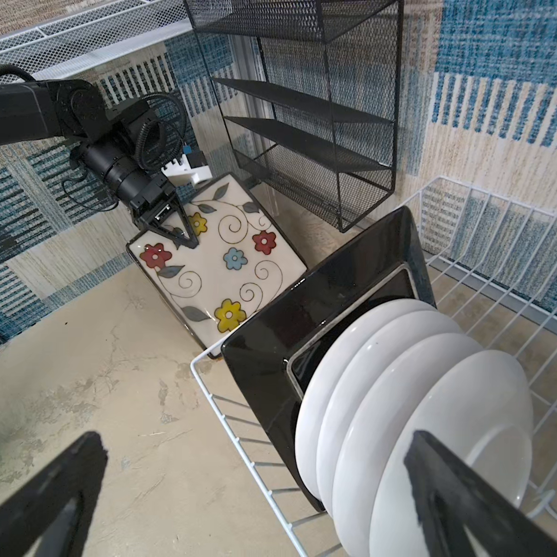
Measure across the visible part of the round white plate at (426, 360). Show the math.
True size ~ 16.1 cm
Edges: (336, 530), (445, 333)
Size in pixels = sqrt((445 - 336)**2 + (530 - 333)**2) = 225 px
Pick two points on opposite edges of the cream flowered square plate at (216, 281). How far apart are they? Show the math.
True size ~ 21.1 cm
Edges: (164, 298), (270, 218)
Size in pixels = sqrt((270 - 164)**2 + (298 - 218)**2) = 133 px
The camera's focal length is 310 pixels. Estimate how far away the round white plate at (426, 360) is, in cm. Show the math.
Depth = focal length * true size / size in pixels = 310 * 16.1 / 225 = 22.2 cm
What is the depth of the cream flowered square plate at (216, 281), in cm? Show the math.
Depth = focal length * true size / size in pixels = 310 * 21.1 / 133 = 49.2 cm
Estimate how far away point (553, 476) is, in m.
0.312
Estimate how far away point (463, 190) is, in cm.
45.7
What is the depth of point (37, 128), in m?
0.365
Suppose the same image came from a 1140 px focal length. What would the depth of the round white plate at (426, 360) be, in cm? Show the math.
Depth = focal length * true size / size in pixels = 1140 * 16.1 / 225 = 81.6 cm
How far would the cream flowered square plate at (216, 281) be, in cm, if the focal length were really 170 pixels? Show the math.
Depth = focal length * true size / size in pixels = 170 * 21.1 / 133 = 27.0 cm
